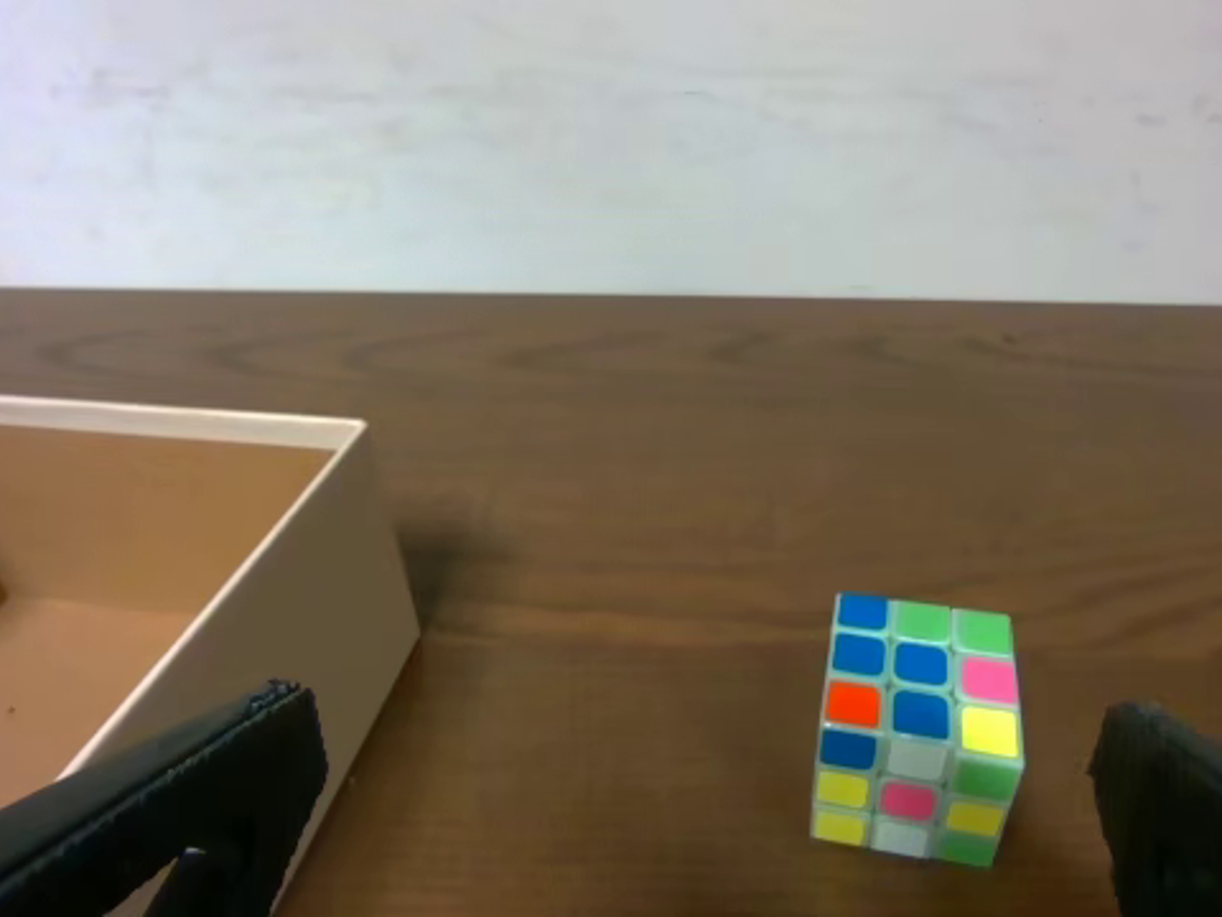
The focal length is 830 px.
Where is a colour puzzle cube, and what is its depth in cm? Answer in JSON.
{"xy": [920, 760], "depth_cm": 22.8}
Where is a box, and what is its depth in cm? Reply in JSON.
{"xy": [151, 564], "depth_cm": 31.8}
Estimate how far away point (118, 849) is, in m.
0.067
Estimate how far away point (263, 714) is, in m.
0.088
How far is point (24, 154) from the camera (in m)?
0.566
